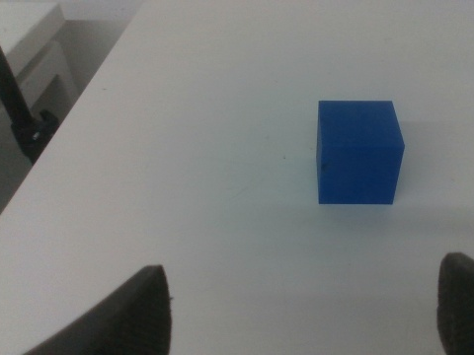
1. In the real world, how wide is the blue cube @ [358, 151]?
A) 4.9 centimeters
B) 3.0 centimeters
A
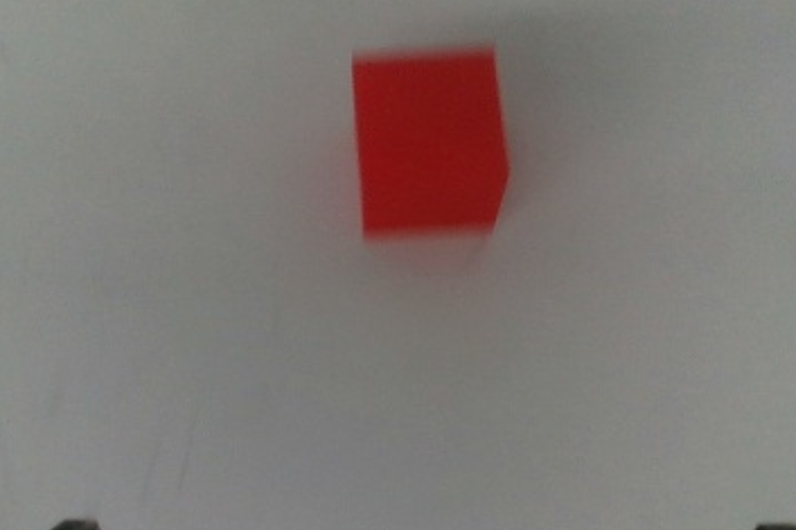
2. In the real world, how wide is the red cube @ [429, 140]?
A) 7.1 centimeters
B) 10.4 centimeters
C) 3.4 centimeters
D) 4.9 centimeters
D
